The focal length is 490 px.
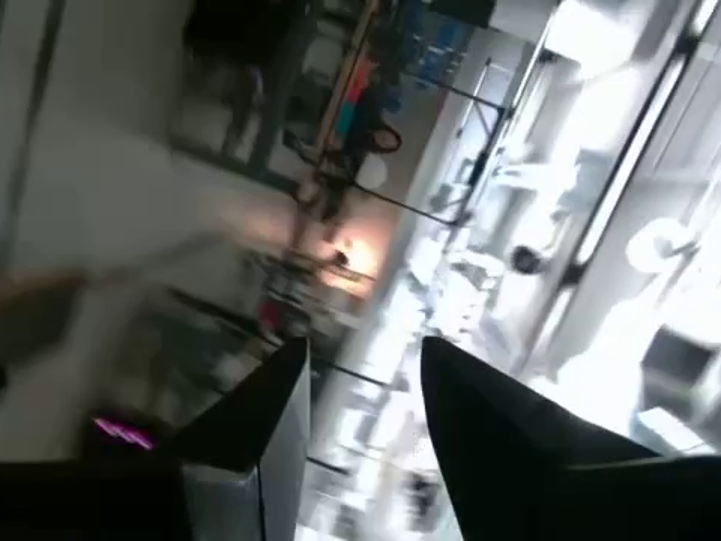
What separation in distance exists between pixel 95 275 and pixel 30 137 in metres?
1.035

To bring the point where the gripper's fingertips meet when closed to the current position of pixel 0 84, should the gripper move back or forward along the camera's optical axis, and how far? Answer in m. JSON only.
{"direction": "forward", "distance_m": 0.231}

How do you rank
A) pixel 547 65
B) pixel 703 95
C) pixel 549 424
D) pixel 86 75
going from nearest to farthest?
1. pixel 549 424
2. pixel 86 75
3. pixel 703 95
4. pixel 547 65

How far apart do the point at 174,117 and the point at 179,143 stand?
0.206 meters

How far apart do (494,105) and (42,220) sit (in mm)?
2822

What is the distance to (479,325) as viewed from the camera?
12.466ft

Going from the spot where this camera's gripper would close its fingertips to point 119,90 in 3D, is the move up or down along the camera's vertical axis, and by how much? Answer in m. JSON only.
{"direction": "up", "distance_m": 0.807}

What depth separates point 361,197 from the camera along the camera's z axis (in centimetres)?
345.3

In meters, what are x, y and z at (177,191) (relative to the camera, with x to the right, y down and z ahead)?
(-1.213, -0.523, 3.145)

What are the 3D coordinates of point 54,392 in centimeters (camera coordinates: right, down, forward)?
(-167.2, 67.0, 252.5)

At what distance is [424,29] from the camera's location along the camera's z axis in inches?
121.63

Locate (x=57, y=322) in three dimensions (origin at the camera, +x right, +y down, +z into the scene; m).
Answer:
(-1.497, 0.257, 2.289)

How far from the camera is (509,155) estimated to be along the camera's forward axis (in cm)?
355.1

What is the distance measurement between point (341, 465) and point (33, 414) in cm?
260.5

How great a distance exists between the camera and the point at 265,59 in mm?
2618

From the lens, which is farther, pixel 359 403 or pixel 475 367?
pixel 359 403

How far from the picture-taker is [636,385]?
9.286 feet

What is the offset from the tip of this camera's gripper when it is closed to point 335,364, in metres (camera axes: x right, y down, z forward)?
(-0.212, 0.749, 3.862)

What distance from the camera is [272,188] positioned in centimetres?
331.9

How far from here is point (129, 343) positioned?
3365mm

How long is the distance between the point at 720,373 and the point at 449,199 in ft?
6.091

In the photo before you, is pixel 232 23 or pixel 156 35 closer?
pixel 156 35

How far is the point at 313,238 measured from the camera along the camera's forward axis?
11.566 feet

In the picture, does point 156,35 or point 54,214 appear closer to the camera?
point 54,214

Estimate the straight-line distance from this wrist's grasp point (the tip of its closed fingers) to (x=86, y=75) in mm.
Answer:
2140

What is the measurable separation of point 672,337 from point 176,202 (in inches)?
121.33

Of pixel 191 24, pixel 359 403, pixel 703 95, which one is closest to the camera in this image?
pixel 191 24
